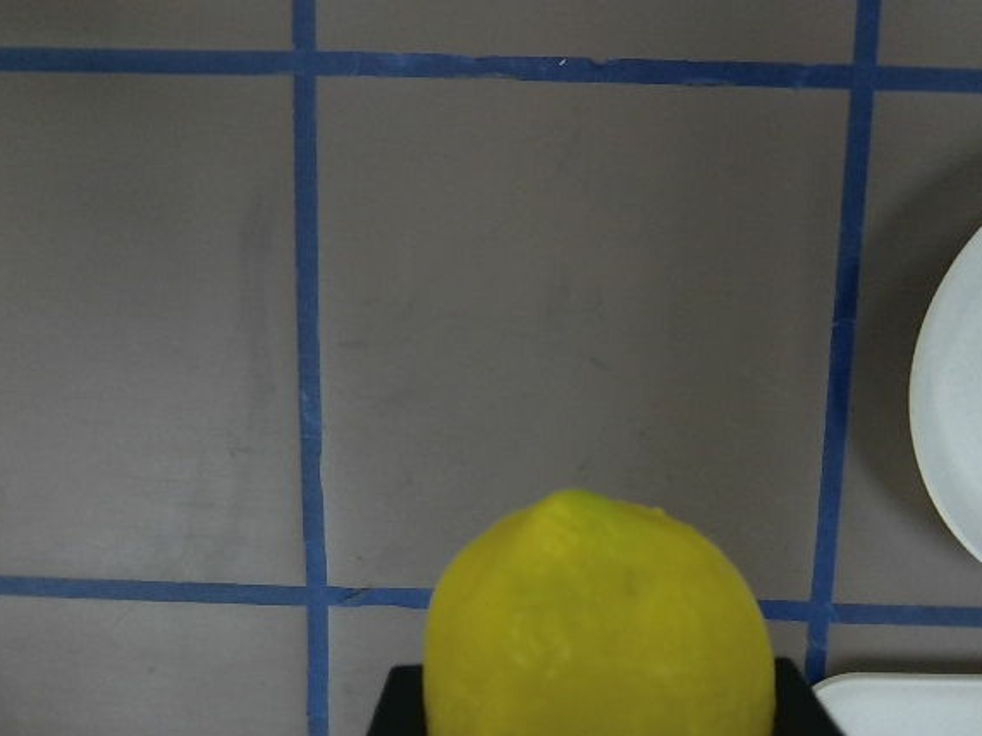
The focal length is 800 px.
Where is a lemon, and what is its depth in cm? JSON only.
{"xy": [601, 661], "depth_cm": 11.3}
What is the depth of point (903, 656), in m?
0.380
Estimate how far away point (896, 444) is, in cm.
36.3
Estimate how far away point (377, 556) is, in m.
0.376
